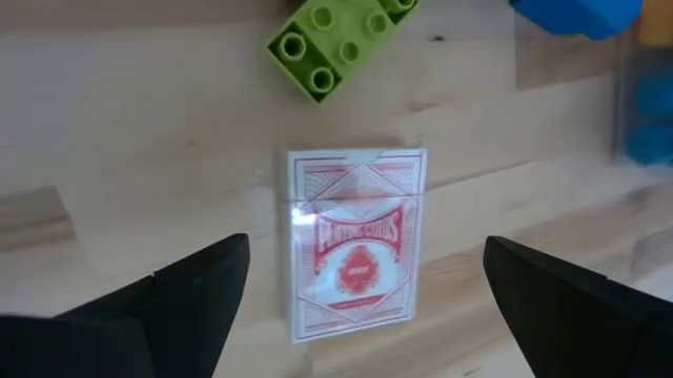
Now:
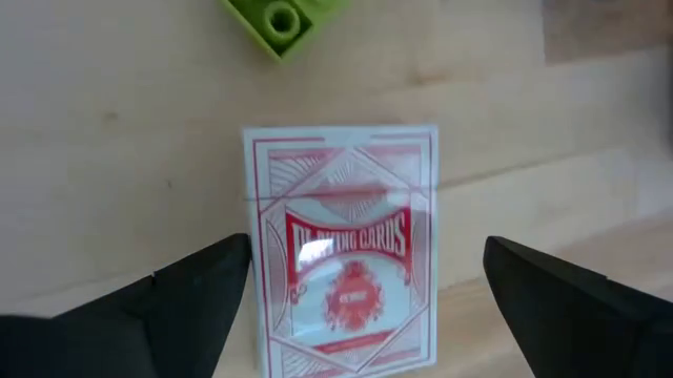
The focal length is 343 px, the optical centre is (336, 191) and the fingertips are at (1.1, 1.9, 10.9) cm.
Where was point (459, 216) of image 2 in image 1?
[442, 210]
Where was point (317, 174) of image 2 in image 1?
[338, 183]
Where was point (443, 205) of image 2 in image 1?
[430, 201]
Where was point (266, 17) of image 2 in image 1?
[311, 77]
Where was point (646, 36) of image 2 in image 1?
[596, 65]
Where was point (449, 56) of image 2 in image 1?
[440, 88]
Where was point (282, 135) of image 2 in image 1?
[315, 156]
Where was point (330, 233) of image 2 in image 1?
[344, 225]
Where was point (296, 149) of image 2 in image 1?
[324, 166]
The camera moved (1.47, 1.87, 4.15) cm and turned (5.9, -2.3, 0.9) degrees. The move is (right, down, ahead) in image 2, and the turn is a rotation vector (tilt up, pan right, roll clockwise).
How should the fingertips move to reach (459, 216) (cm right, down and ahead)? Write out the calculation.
In image 1: (442, 210)
Lens distortion: small
Corrected for the turn = (442, 210) rotated by (-5.9, 2.3, -0.9) degrees = (459, 244)
Shift in y = 244 - 216 = 28 px
Pixels from centre = 244 - 191 = 53 px
Depth = (focal length * move down - pixels from centre * move ahead) / shift = (343 * 1.87 - 53 * 4.15) / 28 = (641.41 - 219.95) / 28 = 421.46 / 28 = 15.1 cm
Right of the camera = (x - centre x) * depth / focal length = (459 - 336) * 15.1 / 343 = 5.4 cm
Down from the camera = (y - centre y) * depth / focal length = (216 - 191) * 15.1 / 343 = 1.1 cm
Offset = (right, down, depth) - fingertips = (5.4, 1.1, 15.1) - (1.1, 1.9, 10.9) = (4.3, -0.8, 4.2) cm
Would the fingertips close on that exact spot? no
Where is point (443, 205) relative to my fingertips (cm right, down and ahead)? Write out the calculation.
In image 1: (430, 201)
Lens distortion: small
Corrected for the turn = (430, 201) rotated by (-5.9, 2.3, -0.9) degrees = (446, 235)
Shift in y = 235 - 205 = 30 px
Pixels from centre = 235 - 191 = 44 px
Depth = (focal length * move down - pixels from centre * move ahead) / shift = (343 * 1.87 - 44 * 4.15) / 30 = (641.41 - 182.6) / 30 = 458.81 / 30 = 15.3 cm
Right of the camera = (x - centre x) * depth / focal length = (443 - 336) * 15.3 / 343 = 4.8 cm
Down from the camera = (y - centre y) * depth / focal length = (205 - 191) * 15.3 / 343 = 0.6 cm
Offset = (right, down, depth) - fingertips = (4.8, 0.6, 15.3) - (1.1, 1.9, 10.9) = (3.7, -1.3, 4.4) cm
Would the fingertips close on that exact spot? no
